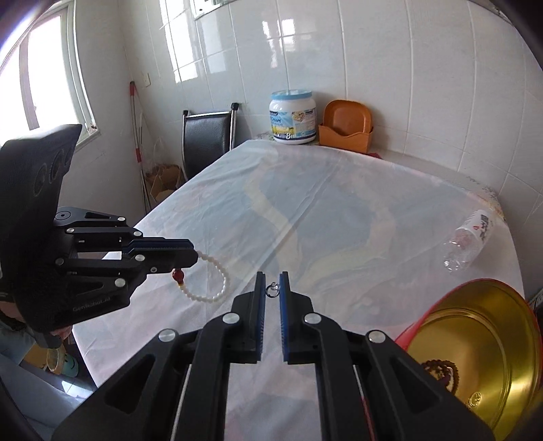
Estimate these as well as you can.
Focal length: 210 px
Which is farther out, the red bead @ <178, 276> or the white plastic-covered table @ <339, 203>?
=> white plastic-covered table
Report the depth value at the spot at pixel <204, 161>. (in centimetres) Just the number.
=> 91.6
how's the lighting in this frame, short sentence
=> It's bright, with daylight coming in from a window on the left.
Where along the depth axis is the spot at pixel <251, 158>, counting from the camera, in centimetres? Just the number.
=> 57.7
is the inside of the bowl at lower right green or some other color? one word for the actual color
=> Yellow
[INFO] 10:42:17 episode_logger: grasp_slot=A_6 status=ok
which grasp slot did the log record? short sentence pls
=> The log recorded grasp slot A_6.
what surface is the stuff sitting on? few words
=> a white plastic-covered table
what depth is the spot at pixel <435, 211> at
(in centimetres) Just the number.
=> 34.0
